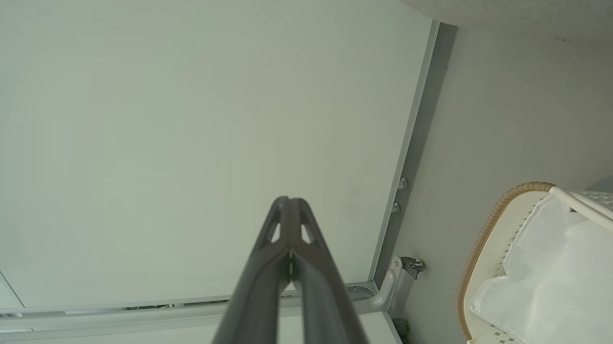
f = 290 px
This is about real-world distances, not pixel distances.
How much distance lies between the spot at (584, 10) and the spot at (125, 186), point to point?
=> Approximately 81.8 cm
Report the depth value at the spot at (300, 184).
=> Approximately 79.3 cm
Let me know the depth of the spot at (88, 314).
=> Approximately 78.6 cm
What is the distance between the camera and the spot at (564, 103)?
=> Approximately 49.2 cm
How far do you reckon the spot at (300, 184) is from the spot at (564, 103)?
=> Approximately 54.6 cm
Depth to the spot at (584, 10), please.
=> Approximately 19.3 cm
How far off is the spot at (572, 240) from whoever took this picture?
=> Approximately 39.1 cm
